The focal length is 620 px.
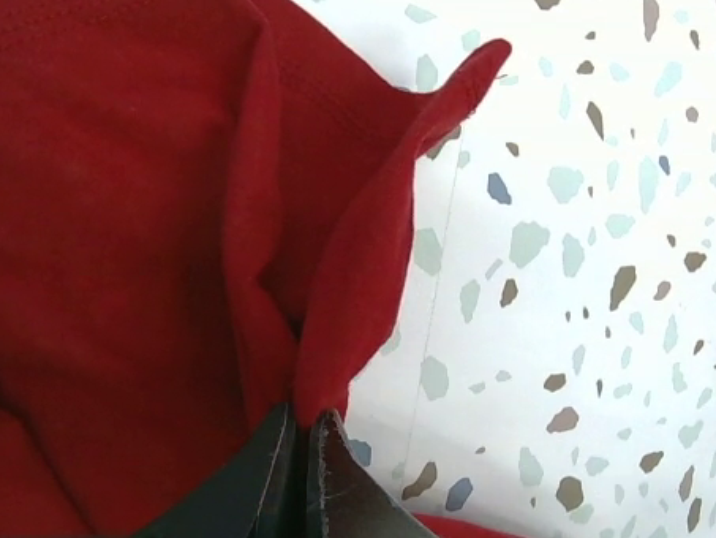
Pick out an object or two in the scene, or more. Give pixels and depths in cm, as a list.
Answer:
- crimson t-shirt (13,250): 16.6 cm

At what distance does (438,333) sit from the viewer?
0.242 metres

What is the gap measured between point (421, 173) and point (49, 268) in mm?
132

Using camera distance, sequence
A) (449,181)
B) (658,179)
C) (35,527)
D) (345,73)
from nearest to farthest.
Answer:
1. (35,527)
2. (345,73)
3. (449,181)
4. (658,179)

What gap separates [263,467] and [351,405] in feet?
0.409

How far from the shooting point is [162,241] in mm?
186

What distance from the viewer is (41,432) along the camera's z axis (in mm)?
171

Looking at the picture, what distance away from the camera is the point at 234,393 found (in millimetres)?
195

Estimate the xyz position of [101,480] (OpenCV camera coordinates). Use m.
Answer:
(-0.077, 0.063, 0.178)

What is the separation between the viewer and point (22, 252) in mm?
167

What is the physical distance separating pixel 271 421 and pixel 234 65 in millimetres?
115

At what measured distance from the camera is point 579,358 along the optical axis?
0.286 meters

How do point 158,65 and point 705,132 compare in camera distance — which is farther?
point 705,132

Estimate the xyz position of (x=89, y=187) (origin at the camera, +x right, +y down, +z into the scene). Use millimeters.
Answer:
(-76, -23, 175)

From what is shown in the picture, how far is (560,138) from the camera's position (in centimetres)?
27.0

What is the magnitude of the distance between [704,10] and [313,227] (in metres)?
0.245

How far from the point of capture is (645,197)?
30.3cm

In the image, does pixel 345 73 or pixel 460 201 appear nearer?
pixel 345 73
